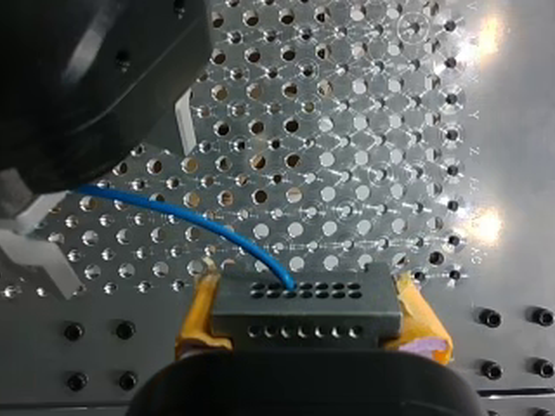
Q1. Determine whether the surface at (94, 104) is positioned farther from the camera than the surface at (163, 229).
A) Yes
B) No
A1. B)

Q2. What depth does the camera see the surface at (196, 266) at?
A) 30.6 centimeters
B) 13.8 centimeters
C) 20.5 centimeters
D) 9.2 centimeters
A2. A)

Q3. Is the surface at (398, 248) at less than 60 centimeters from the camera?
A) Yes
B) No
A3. A)

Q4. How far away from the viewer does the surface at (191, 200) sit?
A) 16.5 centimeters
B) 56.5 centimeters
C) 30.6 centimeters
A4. C)

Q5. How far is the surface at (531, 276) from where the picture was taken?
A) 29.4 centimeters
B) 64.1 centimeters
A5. A)

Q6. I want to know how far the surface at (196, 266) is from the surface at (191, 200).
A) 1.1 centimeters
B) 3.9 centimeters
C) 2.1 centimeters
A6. B)

